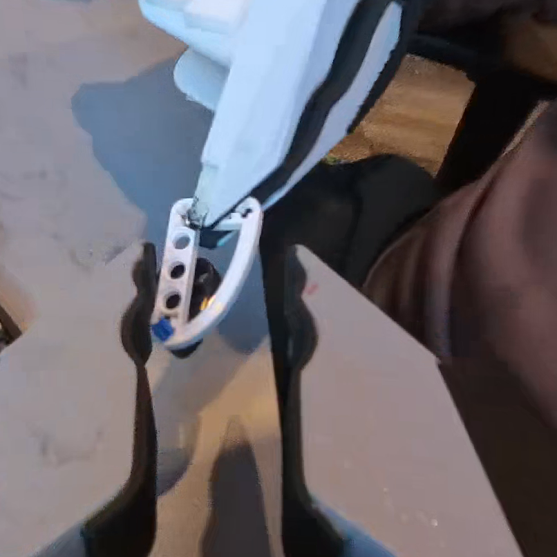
Q1. Please report the distance between the lens and the point at (324, 27). Give it in meters.
A1. 0.137 metres.

Q2. Estimate the camera's range to the point at (335, 539). Give it in meters.
A2. 0.068 metres.

Q3. The point at (224, 106) farther than the point at (125, 500) by? Give it in meters.
A3. 0.065 metres.

Q4. quick q: the point at (128, 174) under 0.1 metres from the cam? True or false?
A4. False.

Q5. How far off is the point at (308, 197) from whoever took this picture? Give it in meters.
A5. 0.405 metres.

Q6. distance camera the point at (436, 97)
Give it in meters.
A6. 1.758 metres.

Q7. Based on this photo, what's the distance between the point at (324, 27) and the point at (125, 500)? Give it in meters.
A7. 0.115 metres.

